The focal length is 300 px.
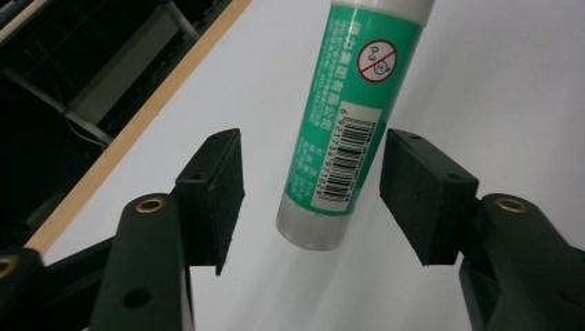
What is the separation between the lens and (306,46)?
31.1 centimetres

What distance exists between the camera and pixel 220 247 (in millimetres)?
85

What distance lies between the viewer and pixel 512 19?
213mm

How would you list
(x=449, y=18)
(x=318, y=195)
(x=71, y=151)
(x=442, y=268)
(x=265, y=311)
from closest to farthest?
1. (x=318, y=195)
2. (x=442, y=268)
3. (x=265, y=311)
4. (x=449, y=18)
5. (x=71, y=151)

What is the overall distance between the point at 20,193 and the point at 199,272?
1.800 meters

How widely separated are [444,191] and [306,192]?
4.4cm

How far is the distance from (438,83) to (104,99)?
5.396 ft

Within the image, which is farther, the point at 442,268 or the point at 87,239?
the point at 87,239

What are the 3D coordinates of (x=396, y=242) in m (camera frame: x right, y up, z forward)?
(0.059, -0.043, 0.168)

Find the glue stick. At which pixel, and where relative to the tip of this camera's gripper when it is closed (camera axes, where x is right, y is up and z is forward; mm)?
[349,124], offset (7, 19, -21)

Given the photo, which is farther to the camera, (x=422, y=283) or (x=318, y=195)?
(x=422, y=283)

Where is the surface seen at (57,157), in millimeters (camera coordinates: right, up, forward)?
(-1132, 34, 1433)

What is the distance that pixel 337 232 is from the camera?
121mm

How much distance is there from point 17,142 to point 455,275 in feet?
5.778

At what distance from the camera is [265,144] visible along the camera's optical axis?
0.853ft

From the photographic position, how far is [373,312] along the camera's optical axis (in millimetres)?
155

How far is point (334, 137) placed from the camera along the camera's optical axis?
3.68 inches

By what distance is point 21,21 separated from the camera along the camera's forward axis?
85.2 centimetres
